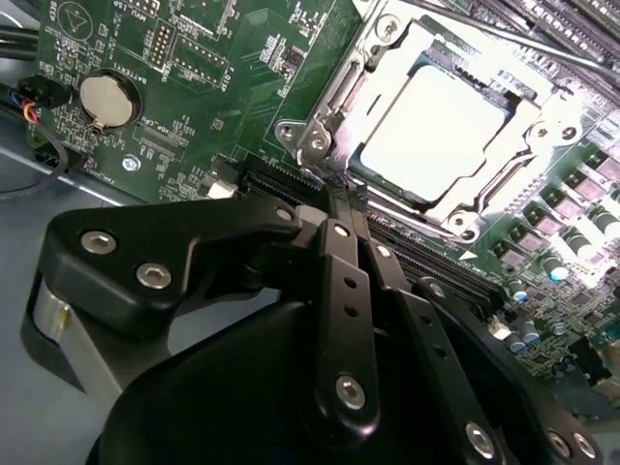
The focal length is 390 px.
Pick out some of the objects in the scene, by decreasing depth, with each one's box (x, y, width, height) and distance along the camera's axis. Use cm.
- cylindrical capacitor: [550, 362, 15, 17], 22.1 cm
- cylindrical capacitor: [562, 356, 14, 16], 21.6 cm
- cylindrical capacitor: [504, 332, 22, 22], 20.2 cm
- cylindrical capacitor: [551, 322, 16, 14], 20.2 cm
- cylindrical capacitor: [517, 321, 24, 24], 19.7 cm
- cylindrical capacitor: [508, 280, 21, 23], 18.2 cm
- cylindrical capacitor: [541, 257, 29, 25], 17.4 cm
- cylindrical capacitor: [566, 233, 30, 27], 16.6 cm
- black memory slot: [239, 158, 266, 160], 16.1 cm
- cylindrical capacitor: [593, 211, 27, 28], 16.0 cm
- black cable: [0, 105, 70, 97], 15.0 cm
- green circuit board: [39, 0, 322, 202], 14.4 cm

